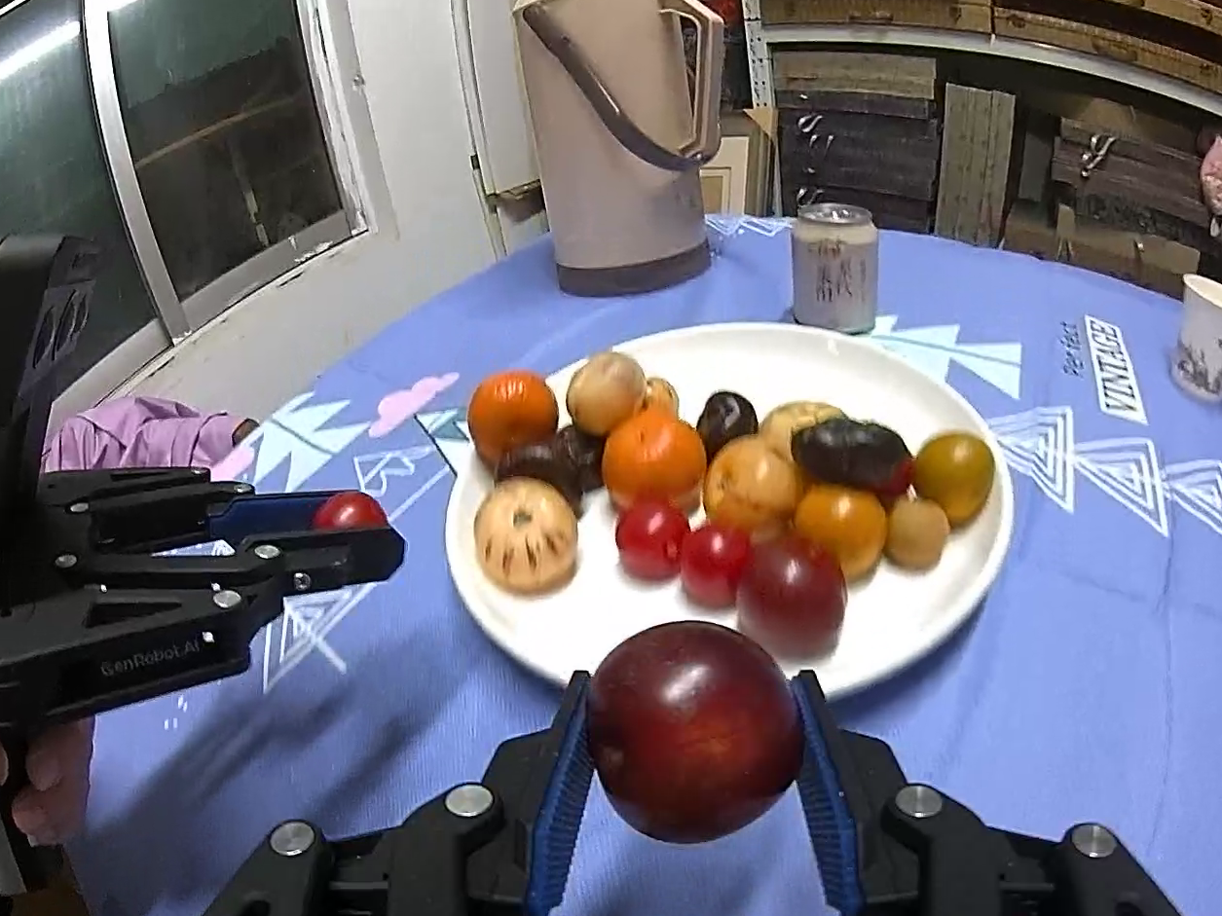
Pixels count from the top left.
Find the true width of the dark plum. Answer: Roughly 3.7 cm
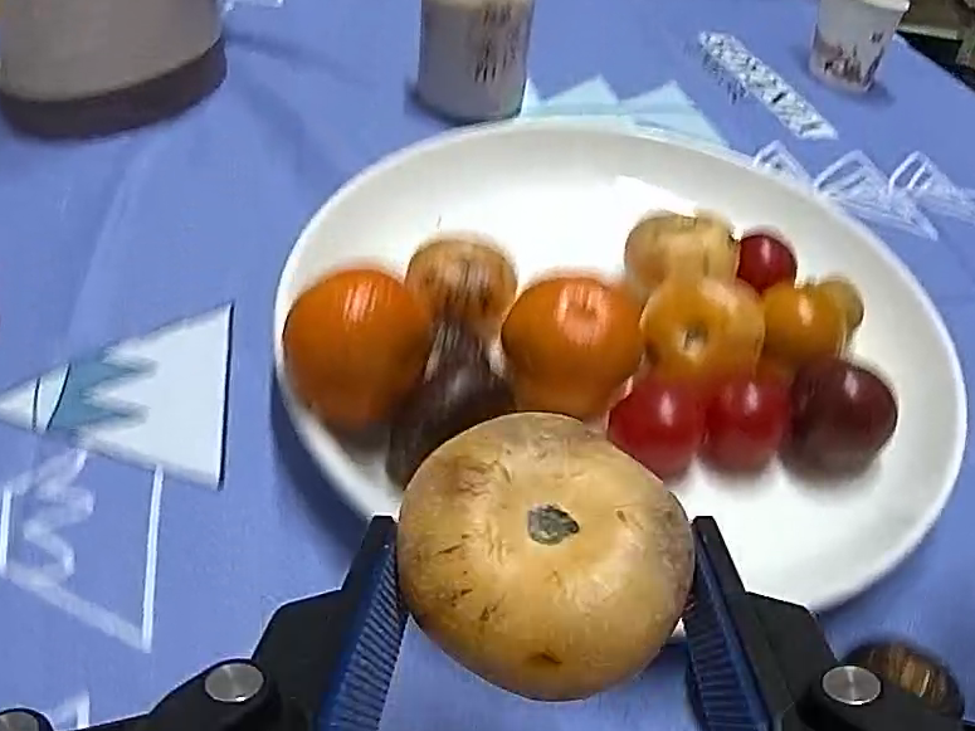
Find the true width of the tan speckled round fruit. Answer: Roughly 4.3 cm
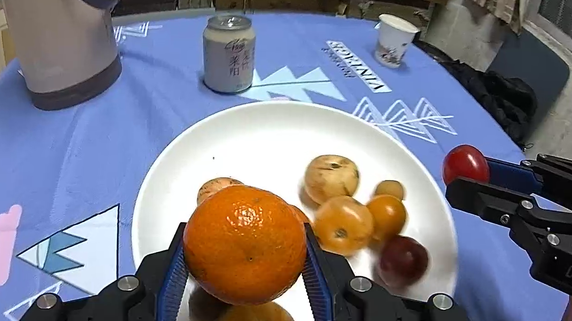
Find the true width of the mandarin. Answer: Roughly 4.5 cm
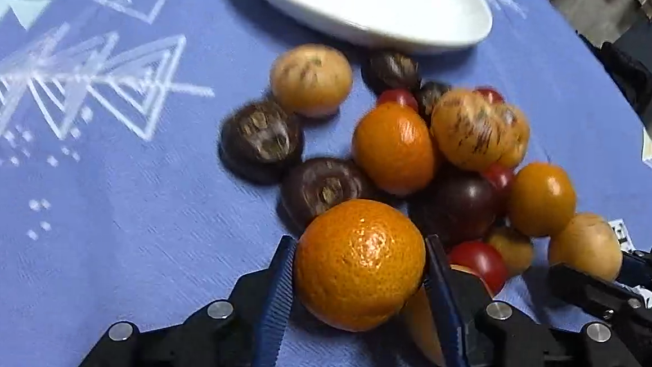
Find the true width of the orange mandarin. Answer: Roughly 4.1 cm
